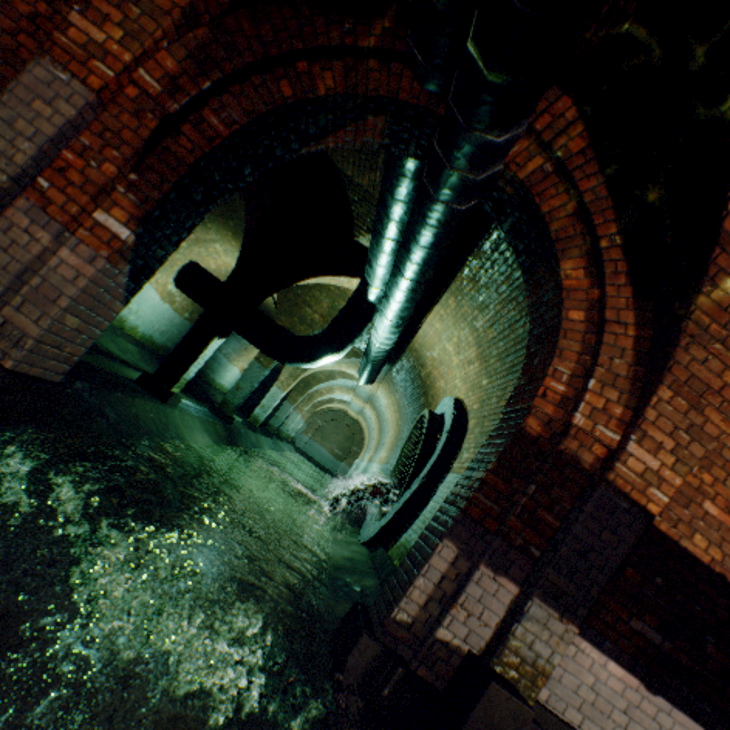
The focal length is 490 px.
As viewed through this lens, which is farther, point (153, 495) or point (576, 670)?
point (153, 495)

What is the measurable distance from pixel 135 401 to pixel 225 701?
5308 mm

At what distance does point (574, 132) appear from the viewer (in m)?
4.07

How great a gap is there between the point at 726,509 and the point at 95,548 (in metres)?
4.72

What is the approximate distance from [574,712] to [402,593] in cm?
154

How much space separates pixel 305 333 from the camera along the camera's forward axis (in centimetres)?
1383

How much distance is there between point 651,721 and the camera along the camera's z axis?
133 inches

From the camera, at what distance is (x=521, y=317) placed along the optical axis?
6.46 meters

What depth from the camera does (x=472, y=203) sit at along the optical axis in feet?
15.4

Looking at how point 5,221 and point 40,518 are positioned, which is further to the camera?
point 5,221

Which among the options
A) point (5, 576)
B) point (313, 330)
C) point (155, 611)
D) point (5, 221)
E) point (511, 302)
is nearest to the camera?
point (5, 576)

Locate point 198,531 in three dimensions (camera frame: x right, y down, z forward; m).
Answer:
(-1.71, 1.75, 5.14)

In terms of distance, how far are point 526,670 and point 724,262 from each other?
315 centimetres

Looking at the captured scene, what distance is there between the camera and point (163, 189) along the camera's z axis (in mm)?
3940

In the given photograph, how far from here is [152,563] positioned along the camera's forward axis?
3703 mm

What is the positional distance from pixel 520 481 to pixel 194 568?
110 inches

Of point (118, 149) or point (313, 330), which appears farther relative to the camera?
point (313, 330)

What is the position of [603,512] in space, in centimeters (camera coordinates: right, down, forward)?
(176, 109, 344)

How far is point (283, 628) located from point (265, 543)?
9.26ft

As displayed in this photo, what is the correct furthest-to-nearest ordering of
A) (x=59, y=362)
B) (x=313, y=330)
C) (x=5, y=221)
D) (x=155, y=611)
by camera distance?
(x=313, y=330), (x=59, y=362), (x=5, y=221), (x=155, y=611)

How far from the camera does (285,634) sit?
3.66 meters

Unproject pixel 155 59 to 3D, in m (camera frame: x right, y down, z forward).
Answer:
(-1.50, -2.19, 3.91)

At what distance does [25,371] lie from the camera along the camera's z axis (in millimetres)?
3800
